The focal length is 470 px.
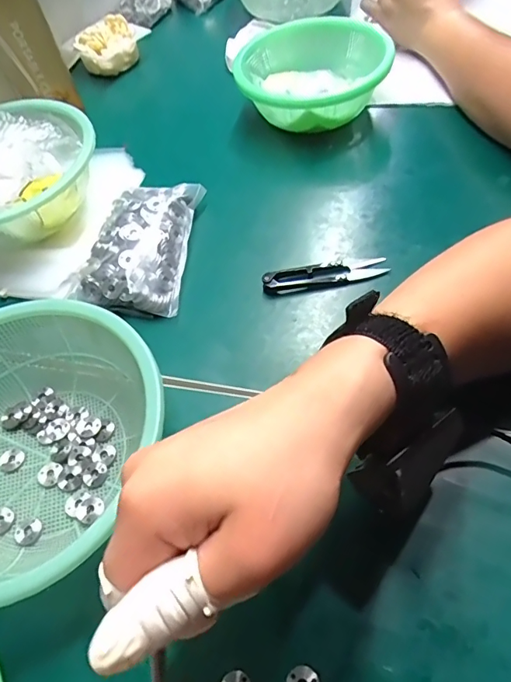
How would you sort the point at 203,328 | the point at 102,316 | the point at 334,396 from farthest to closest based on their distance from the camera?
the point at 203,328
the point at 102,316
the point at 334,396

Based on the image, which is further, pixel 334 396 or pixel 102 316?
pixel 102 316

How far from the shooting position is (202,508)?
0.563 ft

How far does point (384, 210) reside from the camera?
0.440 metres

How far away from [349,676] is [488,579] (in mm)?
92

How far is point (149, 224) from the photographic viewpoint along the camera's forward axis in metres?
0.420

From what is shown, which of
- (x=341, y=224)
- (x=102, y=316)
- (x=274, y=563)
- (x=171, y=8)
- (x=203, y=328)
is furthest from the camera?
(x=171, y=8)

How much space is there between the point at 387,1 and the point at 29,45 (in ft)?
1.341

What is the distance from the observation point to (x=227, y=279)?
418mm

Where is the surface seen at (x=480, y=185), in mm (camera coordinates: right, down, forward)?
(213, -147, 447)

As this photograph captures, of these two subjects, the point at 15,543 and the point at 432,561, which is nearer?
the point at 432,561

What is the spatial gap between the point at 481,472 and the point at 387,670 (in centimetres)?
12.4

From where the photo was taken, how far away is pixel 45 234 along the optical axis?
458 mm

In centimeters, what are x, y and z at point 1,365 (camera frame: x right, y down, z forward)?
(-19.0, 1.8, 35.3)

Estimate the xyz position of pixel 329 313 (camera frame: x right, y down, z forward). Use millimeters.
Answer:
(59, -22, 379)

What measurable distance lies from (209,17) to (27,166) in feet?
1.553

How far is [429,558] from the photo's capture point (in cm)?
27.2

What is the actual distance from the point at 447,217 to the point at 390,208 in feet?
0.170

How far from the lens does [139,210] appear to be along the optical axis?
42.4cm

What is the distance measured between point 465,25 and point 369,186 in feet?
0.739

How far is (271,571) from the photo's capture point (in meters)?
0.166

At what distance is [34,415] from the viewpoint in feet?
1.163

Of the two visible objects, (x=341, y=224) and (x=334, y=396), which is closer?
(x=334, y=396)
